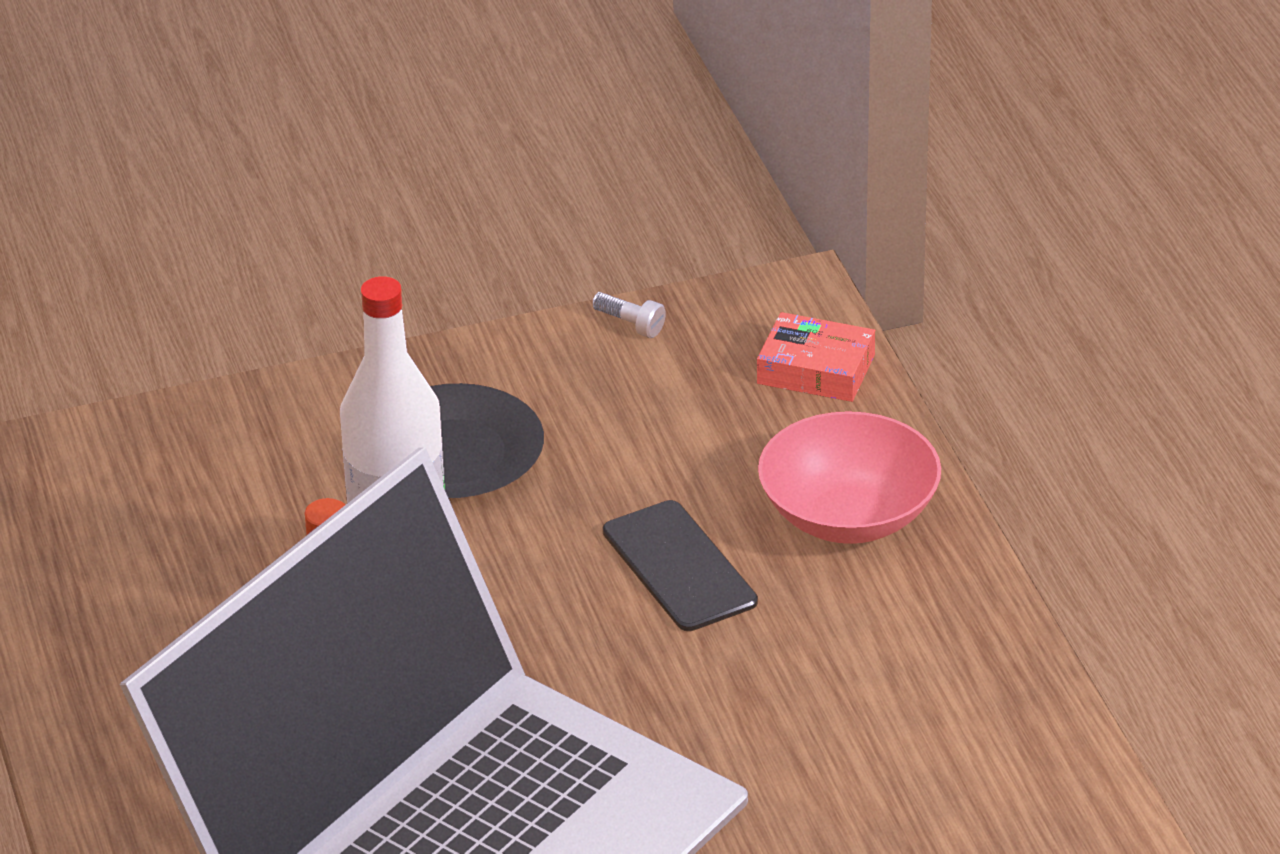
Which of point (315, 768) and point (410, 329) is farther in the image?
point (410, 329)

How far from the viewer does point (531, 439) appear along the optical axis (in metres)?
3.548

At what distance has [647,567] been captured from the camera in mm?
3429

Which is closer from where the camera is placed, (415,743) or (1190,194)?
(415,743)

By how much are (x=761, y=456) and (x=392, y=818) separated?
18.47 inches

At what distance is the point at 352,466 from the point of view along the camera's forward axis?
3311 millimetres

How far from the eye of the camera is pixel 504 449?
3554 millimetres

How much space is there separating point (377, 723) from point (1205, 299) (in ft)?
6.284

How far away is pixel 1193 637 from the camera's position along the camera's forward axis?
4.460 metres

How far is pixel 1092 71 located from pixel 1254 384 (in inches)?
24.84

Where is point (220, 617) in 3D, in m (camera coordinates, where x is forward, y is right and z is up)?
(3.117, -0.302, -0.137)

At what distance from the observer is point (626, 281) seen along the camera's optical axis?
16.253 ft

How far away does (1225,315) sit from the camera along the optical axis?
4.883m

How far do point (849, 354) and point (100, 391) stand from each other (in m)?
1.435

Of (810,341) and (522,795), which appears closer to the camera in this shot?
(522,795)

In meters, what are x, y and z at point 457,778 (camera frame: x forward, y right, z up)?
(3.239, -0.136, -0.263)

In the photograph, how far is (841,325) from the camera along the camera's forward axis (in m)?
3.636
